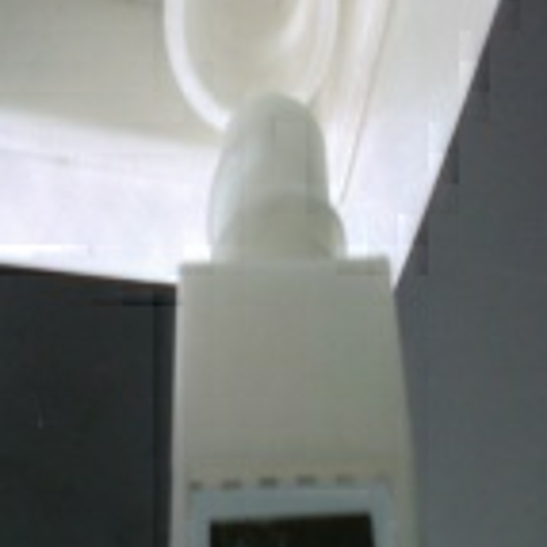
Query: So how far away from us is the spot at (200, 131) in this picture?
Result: 13.0 cm.
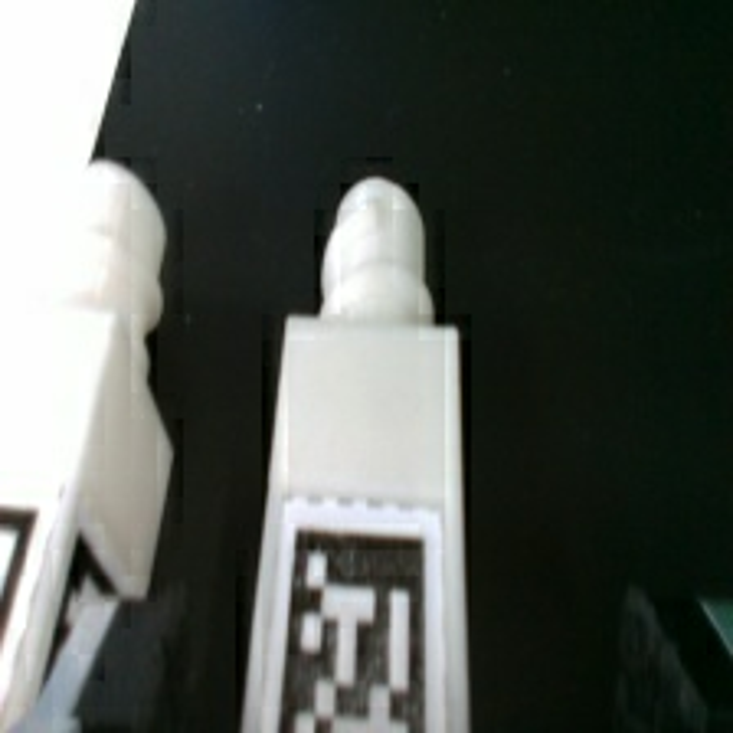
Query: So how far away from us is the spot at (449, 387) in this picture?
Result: 8.8 cm.
